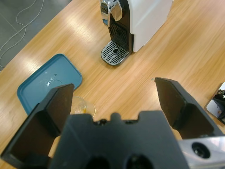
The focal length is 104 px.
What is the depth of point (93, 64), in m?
0.392
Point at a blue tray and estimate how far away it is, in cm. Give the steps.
Position in the image: (46, 82)
Edge pixels: (18, 97), (75, 66)
Span in the image = √((75 − 18)² + (97 − 66)²) = 65 px
Real span ≈ 25.0 cm
Distance from the camera = focal length × real span / span in the image = 104 × 25.0 / 65 = 40.0 cm
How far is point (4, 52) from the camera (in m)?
1.499
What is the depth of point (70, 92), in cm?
10.9
